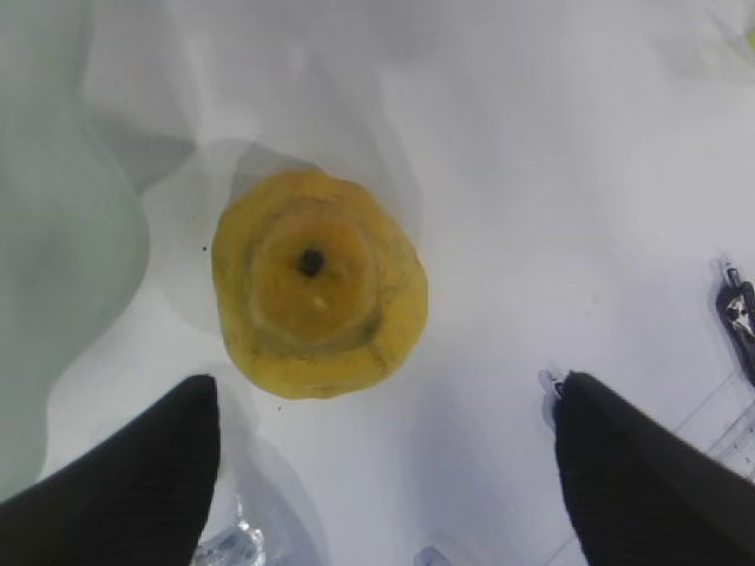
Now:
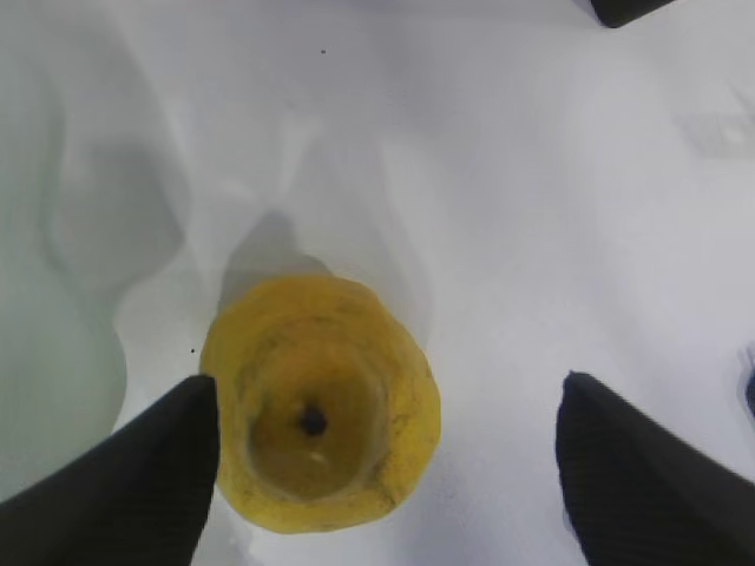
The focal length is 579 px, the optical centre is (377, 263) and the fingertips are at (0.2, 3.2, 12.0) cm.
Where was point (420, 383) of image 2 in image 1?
[408, 265]
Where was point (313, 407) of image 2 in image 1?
[312, 250]
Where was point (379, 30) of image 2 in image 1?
out of view
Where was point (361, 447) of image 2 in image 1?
[356, 293]
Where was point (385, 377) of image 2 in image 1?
[376, 249]
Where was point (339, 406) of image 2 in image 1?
[335, 254]
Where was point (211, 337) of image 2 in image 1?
[221, 226]
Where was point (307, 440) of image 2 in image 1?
[307, 281]
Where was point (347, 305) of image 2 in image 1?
[342, 193]
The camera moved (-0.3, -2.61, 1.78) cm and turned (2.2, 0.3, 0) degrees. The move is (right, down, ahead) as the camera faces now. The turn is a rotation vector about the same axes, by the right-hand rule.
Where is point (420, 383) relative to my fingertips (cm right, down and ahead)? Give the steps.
Same point in image 1: (408, 265)
Lens distortion: small
With the camera's turn undone = (408, 265) rotated by (-2.2, -0.3, 0) degrees = (405, 287)
Shift in y = 287 - 383 = -96 px
Pixels from centre = 287 - 263 = 24 px
Depth = (focal length · move down - pixels from centre · move ahead) / shift = (579 · (-2.61) - 24 · 1.78) / (-96) = (-1511.19 - 42.72) / (-96) = -1553.91 / (-96) = 16.2 cm
Right of the camera = (x - centre x) · depth / focal length = (420 - 377) · 16.2 / 579 = 1.2 cm
Down from the camera = (y - centre y) · depth / focal length = (383 - 263) · 16.2 / 579 = 3.4 cm
From the fingertips = (right, down, depth) - fingertips = (1.2, 3.4, 16.2) - (0.2, 3.2, 12.0) = (1.0, 0.2, 4.2) cm
Between the fingers? no
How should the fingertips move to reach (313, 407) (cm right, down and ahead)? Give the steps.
Same point in image 1: (312, 250)
Lens distortion: small
With the camera's turn undone = (312, 250) rotated by (-2.2, -0.3, 0) degrees = (309, 272)
Shift in y = 272 - 407 = -135 px
Pixels from centre = 272 - 263 = 9 px
Depth = (focal length · move down - pixels from centre · move ahead) / shift = (579 · (-2.61) - 9 · 1.78) / (-135) = (-1511.19 - 16.02) / (-135) = -1527.21 / (-135) = 11.3 cm
Right of the camera = (x - centre x) · depth / focal length = (313 - 377) · 11.3 / 579 = -1.2 cm
Down from the camera = (y - centre y) · depth / focal length = (407 - 263) · 11.3 / 579 = 2.8 cm
From the fingertips = (right, down, depth) - fingertips = (-1.2, 2.8, 11.3) - (0.2, 3.2, 12.0) = (-1.4, -0.4, -0.7) cm
Between the fingers? yes
